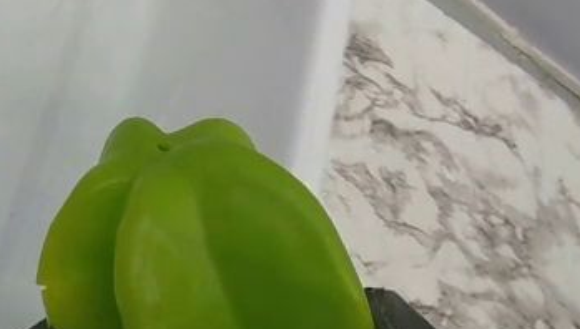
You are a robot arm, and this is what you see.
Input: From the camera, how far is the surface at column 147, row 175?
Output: 4 inches.
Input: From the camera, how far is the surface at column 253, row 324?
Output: 4 inches.
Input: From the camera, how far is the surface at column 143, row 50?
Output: 15 inches.
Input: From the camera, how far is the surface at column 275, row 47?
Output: 11 inches.
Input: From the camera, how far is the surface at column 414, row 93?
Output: 21 inches.
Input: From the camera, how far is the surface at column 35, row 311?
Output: 12 inches.
